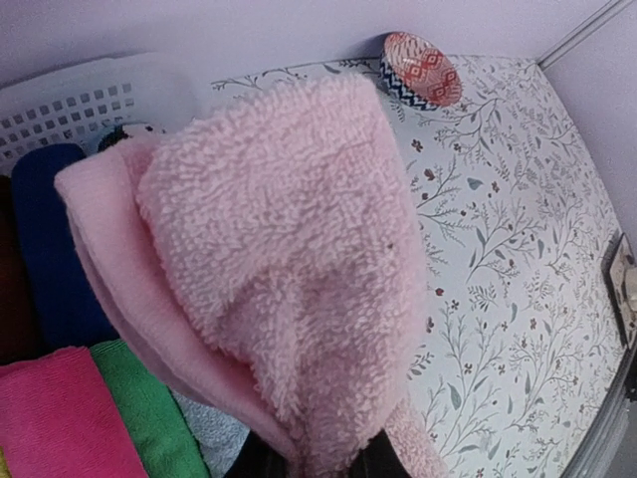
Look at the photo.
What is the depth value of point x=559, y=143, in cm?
Roughly 57.4 centimetres.

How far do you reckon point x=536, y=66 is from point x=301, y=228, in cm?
Roughly 92.0 centimetres.

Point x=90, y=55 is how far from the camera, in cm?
Roughly 20.1 centimetres.

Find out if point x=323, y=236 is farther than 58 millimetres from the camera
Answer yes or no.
Yes.

